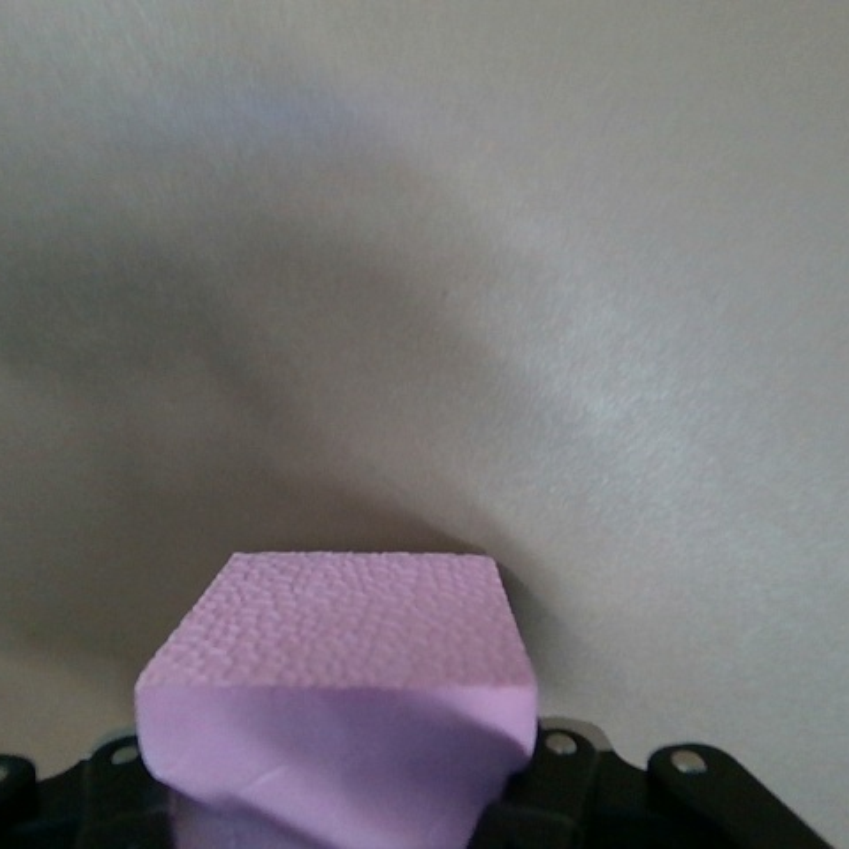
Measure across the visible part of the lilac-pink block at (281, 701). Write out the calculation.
True size ~ 5.9 cm
Opposite edges: (137, 701), (535, 701)
Size in the image = 535 - 137 = 398 px
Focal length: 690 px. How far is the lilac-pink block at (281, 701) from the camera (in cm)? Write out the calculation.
Distance = focal length * true size / size in the image = 690 * 5.9 / 398 = 10.2 cm
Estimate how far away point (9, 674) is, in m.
0.166
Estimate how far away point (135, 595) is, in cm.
16.3
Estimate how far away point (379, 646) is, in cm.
11.4
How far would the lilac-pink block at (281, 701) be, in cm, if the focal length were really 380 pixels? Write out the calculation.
Distance = focal length * true size / size in the image = 380 * 5.9 / 398 = 5.6 cm
